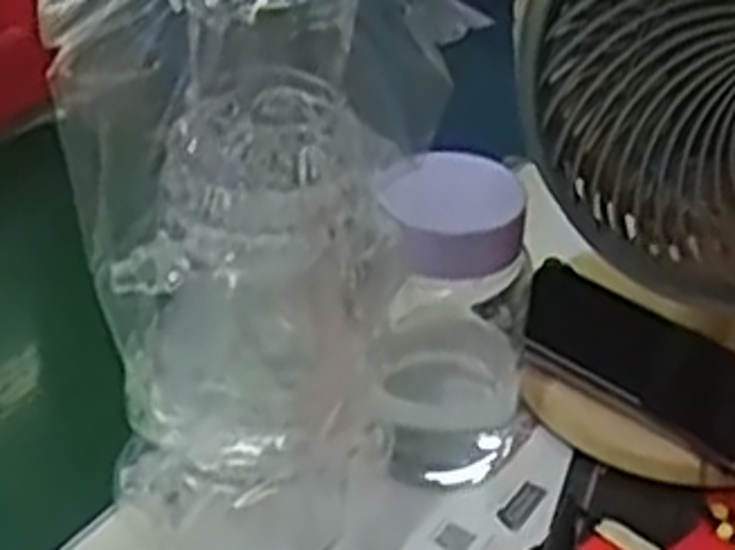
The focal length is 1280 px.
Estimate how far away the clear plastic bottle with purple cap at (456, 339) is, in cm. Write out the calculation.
Edge pixels: (454, 152), (458, 488)
True span ≈ 15.9 cm
Span in pixels = sqrt((458 - 454)^2 + (488 - 152)^2) = 336 px
Depth = focal length * true span / span in pixels = 1280 * 15.9 / 336 = 60.6 cm
